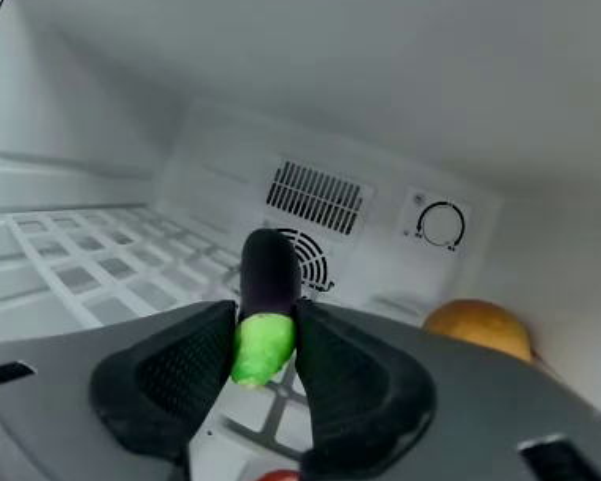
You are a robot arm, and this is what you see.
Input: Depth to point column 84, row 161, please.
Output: 14.2 cm
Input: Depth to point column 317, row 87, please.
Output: 11.5 cm
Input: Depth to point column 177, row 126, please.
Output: 22.0 cm
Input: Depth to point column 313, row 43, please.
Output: 7.5 cm
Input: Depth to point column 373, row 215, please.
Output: 21.6 cm
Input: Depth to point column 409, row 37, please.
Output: 5.6 cm
